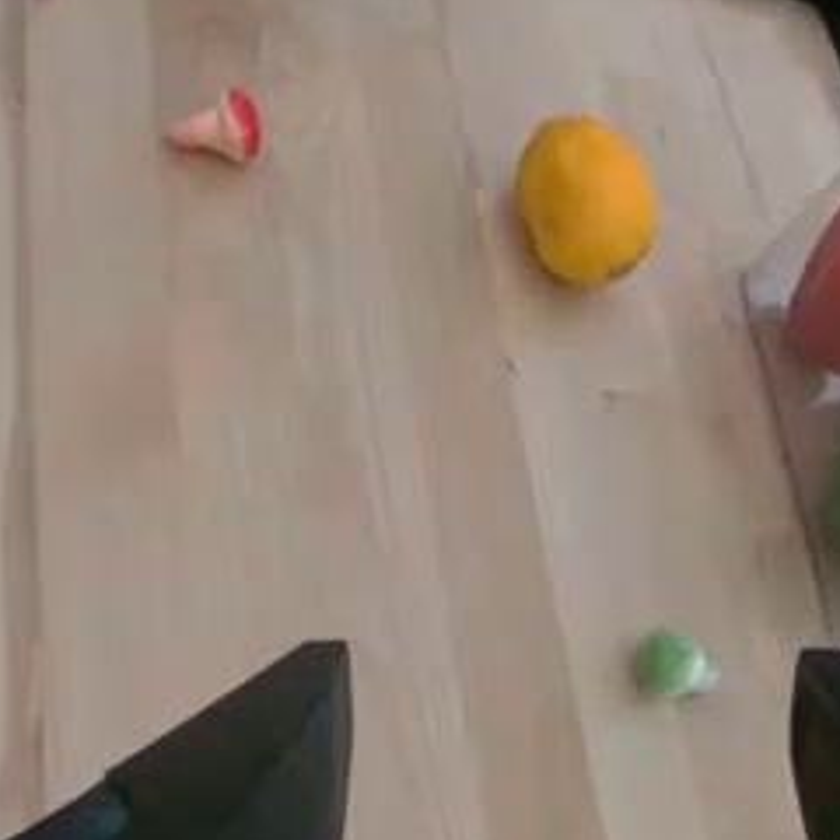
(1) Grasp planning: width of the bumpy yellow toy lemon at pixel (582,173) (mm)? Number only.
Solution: 59
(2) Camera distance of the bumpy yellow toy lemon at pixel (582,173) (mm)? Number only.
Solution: 478
